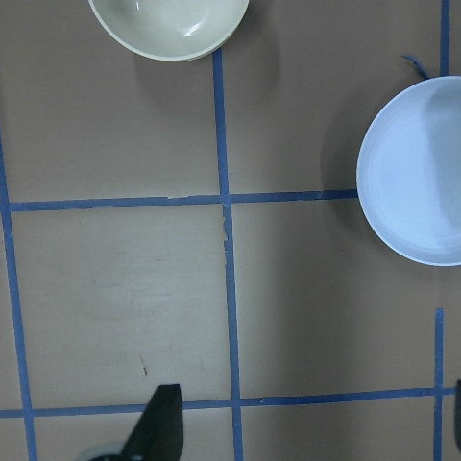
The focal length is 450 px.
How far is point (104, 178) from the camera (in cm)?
48.7
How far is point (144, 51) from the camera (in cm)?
41.2
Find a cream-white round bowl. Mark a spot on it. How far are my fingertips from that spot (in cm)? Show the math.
Where the fingertips would meet: pixel (315, 392), depth ≈ 16.0 cm
Cream-white round bowl: pixel (159, 29), depth ≈ 45.7 cm
Ahead = object depth - fingertip depth = 45.7 - 16.0 = 29.7 cm
Right of the fingertips ≈ -13.7 cm
Down from the fingertips ≈ -26.6 cm
Straight-line distance = √(ahead² + right² + down²) = √(29.7² + (-13.7)² + (-26.6)²) = 42.2 cm
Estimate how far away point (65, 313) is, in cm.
50.5
